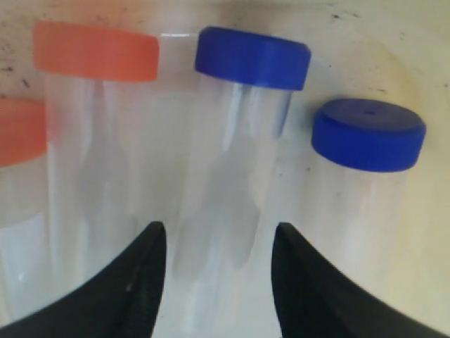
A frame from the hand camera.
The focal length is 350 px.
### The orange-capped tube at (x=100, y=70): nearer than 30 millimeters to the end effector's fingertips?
No

